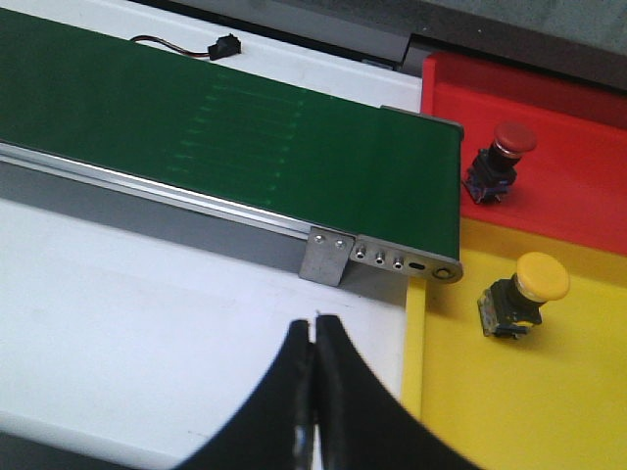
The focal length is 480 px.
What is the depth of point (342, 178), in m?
0.38
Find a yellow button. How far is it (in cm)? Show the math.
Pixel: (543, 276)
Endpoints: (516, 277), (568, 277)
Size in pixels = 568 − 516 = 52 px
Actual size ≈ 3.5 cm
Distance = focal length × actual size ÷ size in pixels = 480 × 3.5 ÷ 52 = 32.3 cm
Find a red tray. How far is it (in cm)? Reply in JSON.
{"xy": [566, 196], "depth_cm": 49.7}
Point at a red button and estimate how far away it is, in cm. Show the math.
Pixel: (512, 136)
Endpoints: (495, 137), (536, 137)
Size in pixels = 536 − 495 = 41 px
Actual size ≈ 3.6 cm
Distance = focal length × actual size ÷ size in pixels = 480 × 3.6 ÷ 41 = 42.1 cm
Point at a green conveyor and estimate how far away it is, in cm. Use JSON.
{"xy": [127, 117], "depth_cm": 38.0}
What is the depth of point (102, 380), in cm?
32.7
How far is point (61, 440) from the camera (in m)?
0.30
